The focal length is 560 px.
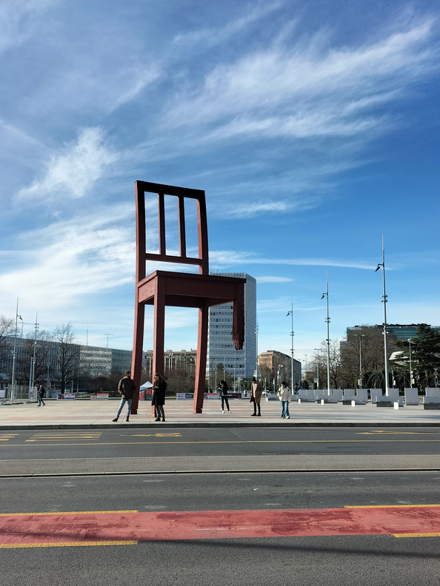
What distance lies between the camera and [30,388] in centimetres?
5465

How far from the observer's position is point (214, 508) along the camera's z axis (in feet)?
23.6

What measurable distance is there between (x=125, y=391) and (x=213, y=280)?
557 centimetres

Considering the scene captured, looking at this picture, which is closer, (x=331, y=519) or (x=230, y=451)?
(x=331, y=519)

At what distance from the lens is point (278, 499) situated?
769 cm

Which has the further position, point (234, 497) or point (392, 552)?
point (234, 497)

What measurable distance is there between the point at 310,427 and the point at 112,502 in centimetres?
1290

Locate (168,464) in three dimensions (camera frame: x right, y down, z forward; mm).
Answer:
(-976, 3243, 10552)

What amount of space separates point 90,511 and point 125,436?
28.8 ft

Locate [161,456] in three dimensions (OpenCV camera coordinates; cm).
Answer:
(-121, 337, 1145)

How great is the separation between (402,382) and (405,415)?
167 feet

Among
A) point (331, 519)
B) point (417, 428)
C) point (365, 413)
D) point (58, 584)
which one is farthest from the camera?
point (365, 413)

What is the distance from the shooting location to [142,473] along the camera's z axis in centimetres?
961

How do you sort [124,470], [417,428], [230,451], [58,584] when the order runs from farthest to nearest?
[417,428]
[230,451]
[124,470]
[58,584]

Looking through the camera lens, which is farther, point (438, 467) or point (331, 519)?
point (438, 467)

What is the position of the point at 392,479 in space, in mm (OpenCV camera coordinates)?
(2824, 3060, 9214)

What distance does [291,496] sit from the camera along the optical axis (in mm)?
7890

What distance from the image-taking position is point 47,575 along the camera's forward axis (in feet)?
15.6

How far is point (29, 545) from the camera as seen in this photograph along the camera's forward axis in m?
5.57

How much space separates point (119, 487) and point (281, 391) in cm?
1471

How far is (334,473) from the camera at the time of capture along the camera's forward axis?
31.9 feet

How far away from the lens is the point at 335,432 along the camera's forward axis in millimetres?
17339

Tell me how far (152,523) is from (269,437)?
30.8 feet
